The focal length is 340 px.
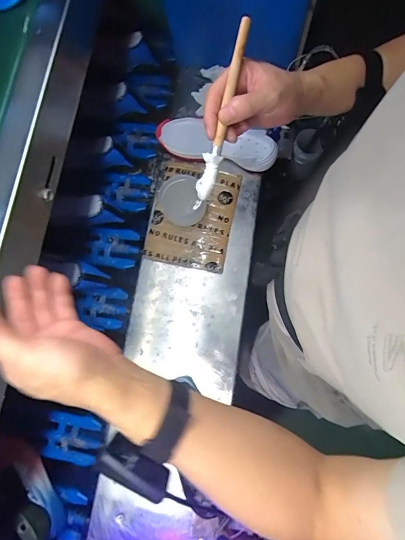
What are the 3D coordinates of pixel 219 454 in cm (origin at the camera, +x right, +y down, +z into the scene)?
(1.5, 16.0, 29.6)

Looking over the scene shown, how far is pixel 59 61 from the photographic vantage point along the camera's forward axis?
434mm

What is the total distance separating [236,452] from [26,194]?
364 millimetres

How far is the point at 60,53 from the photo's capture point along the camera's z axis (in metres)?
0.434

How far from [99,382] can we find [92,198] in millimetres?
573

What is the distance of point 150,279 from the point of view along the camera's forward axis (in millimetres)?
763

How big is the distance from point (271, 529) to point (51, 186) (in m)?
0.445

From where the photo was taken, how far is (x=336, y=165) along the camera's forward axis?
38.7cm

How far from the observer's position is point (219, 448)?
0.980 ft

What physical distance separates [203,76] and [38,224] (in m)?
0.658

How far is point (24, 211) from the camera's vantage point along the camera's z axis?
41.3 centimetres

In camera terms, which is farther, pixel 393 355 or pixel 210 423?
pixel 210 423

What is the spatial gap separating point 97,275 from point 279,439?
1.725 ft

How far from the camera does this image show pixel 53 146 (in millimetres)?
443

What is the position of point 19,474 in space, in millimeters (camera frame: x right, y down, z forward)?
(-369, 412, 688)

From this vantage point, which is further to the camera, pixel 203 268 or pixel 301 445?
pixel 203 268

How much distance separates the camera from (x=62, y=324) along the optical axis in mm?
342

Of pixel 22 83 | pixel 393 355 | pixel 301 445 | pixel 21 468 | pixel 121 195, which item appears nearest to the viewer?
pixel 393 355

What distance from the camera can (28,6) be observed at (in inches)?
17.24

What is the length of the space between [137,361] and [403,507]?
0.565 metres

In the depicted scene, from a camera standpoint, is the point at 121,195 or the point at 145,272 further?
the point at 121,195

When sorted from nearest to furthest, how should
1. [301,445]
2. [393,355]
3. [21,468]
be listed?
[393,355] → [301,445] → [21,468]

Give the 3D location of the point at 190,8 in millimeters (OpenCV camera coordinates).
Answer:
(-26, -575, 749)
